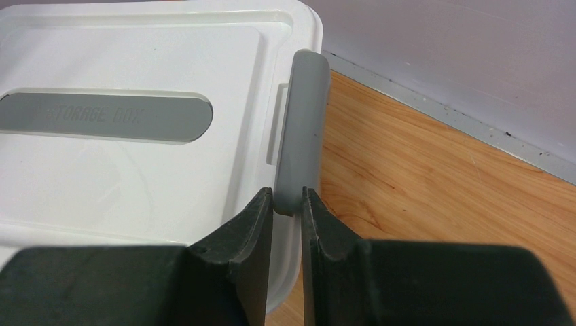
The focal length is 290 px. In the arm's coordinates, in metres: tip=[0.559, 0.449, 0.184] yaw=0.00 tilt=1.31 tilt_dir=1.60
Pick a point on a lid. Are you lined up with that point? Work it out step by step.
Lid: at (145, 83)
Going straight down, the gripper lands at: (273, 196)
Offset right in the picture ≈ -0.090 m
Offset up in the picture ≈ 0.083 m
Picture right, in the arm's axes = (cos(yaw), sin(yaw)) = (cos(0.00), sin(0.00)) = (1.000, 0.000)
Picture up, in the arm's axes = (-sin(yaw), cos(yaw)) = (0.000, 1.000)
Move = offset right · picture right + offset up · picture up = -0.090 · (1.000, 0.000) + 0.083 · (0.000, 1.000) = (-0.090, 0.083) m
New position = tip + move = (0.559, 0.449) + (-0.090, 0.083) = (0.469, 0.532) m
Distance to move = √((-0.090)² + 0.083²) = 0.122 m
Lined up (within 0.02 m)? 0.122 ≥ 0.02, so no
